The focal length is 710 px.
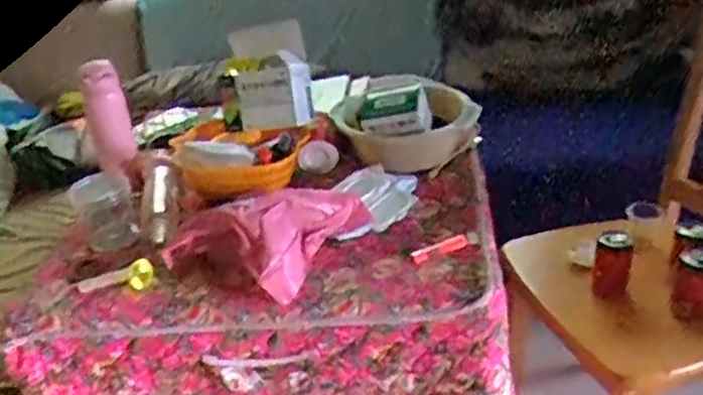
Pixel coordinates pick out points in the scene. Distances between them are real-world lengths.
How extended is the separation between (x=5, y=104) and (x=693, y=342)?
1.661 metres

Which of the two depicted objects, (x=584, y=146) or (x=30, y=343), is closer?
(x=30, y=343)

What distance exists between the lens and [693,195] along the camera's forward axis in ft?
3.908

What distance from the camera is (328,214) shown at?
97.3cm

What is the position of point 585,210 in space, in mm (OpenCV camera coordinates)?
(480, 26, 1461)

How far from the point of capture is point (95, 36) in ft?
6.945

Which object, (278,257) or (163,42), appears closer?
(278,257)

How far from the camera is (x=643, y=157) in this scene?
3.835ft

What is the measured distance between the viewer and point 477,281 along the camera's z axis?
2.954ft

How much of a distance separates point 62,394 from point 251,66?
21.35 inches

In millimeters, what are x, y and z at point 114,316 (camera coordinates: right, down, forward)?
(-309, 155, 929)

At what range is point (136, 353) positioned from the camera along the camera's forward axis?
0.947 meters

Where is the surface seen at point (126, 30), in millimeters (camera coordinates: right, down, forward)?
(-644, -477, 2040)

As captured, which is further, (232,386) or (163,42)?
(163,42)

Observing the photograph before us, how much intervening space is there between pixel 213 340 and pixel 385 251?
25.6 cm

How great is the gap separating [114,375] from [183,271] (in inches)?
7.07

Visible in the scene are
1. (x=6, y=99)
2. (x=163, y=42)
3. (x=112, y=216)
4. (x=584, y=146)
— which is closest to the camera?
(x=112, y=216)

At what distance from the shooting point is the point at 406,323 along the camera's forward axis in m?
0.891

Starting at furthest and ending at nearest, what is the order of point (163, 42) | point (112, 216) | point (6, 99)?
point (163, 42)
point (6, 99)
point (112, 216)

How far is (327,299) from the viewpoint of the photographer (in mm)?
913

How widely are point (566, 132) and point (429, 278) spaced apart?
0.498m

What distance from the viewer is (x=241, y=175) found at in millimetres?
1020

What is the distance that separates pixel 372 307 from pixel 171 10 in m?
1.388
